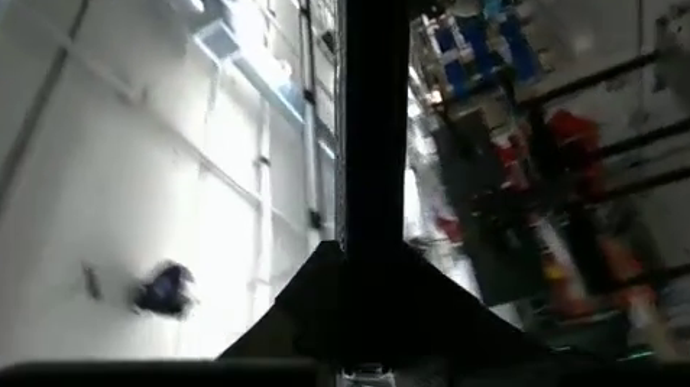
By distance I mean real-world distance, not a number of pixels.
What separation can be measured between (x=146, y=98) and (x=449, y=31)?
3570 millimetres

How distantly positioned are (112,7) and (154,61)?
1.468 feet

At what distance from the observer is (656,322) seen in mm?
2376

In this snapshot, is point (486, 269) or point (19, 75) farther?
point (486, 269)

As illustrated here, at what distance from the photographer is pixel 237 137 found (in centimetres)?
407.8

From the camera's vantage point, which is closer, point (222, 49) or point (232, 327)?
point (232, 327)

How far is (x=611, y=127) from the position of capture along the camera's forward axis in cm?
393.0

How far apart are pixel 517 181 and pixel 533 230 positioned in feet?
1.128

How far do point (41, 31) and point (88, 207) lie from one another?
3.486ft

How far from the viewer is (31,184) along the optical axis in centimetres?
232.0

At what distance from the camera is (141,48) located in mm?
3282

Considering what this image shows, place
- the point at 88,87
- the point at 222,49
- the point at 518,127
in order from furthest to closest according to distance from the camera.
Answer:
the point at 222,49
the point at 518,127
the point at 88,87

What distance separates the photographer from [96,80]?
2.850 m

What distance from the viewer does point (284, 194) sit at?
453.3cm

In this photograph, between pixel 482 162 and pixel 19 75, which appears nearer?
pixel 19 75

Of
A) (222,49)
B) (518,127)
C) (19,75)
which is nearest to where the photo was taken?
(19,75)

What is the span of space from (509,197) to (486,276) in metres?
0.530

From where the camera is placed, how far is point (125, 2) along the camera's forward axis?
3.238m

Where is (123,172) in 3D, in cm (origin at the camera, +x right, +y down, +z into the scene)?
(-140.3, -13.3, 288.2)

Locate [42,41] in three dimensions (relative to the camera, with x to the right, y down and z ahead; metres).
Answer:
(-1.741, -0.878, 2.560)

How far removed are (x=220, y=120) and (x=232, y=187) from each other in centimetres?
58.7

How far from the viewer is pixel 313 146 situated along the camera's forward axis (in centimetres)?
501.8

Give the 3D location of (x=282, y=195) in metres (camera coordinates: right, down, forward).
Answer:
(-0.606, 0.019, 4.499)
